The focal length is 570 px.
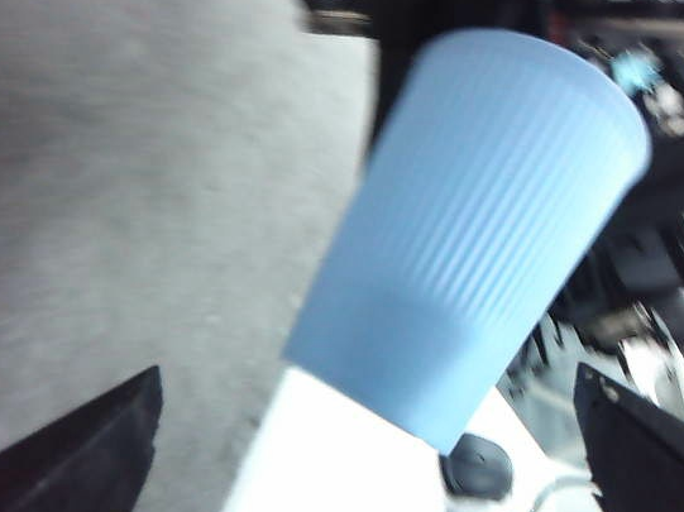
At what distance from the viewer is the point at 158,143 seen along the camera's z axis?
0.381 meters

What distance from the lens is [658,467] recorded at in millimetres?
89

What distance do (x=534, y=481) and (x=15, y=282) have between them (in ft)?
1.845

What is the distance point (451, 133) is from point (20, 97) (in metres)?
0.263

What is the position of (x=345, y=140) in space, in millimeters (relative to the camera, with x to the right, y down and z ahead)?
(4, -120, 596)

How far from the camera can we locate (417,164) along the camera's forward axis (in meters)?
0.151

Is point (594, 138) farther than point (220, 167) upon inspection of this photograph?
No

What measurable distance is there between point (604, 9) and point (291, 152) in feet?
1.094

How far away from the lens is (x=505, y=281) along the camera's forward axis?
146 mm

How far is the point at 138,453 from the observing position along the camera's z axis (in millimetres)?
109

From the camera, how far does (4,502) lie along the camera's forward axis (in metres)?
0.078

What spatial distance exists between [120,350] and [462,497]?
0.348m

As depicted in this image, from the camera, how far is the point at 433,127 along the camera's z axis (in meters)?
0.151

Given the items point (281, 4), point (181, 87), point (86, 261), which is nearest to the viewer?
point (86, 261)

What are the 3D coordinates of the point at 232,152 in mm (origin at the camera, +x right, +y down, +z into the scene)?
(-83, -79, 439)

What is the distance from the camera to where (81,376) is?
0.944 feet

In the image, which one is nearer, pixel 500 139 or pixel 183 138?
pixel 500 139

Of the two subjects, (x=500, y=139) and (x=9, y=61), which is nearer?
(x=500, y=139)

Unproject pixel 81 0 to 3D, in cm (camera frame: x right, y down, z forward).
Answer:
(-16.4, -16.1, 37.0)

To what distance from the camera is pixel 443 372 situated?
0.477 feet

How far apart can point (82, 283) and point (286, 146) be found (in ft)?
0.791

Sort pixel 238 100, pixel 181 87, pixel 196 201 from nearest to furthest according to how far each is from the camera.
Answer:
pixel 196 201 → pixel 181 87 → pixel 238 100

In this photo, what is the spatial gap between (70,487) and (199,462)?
249mm
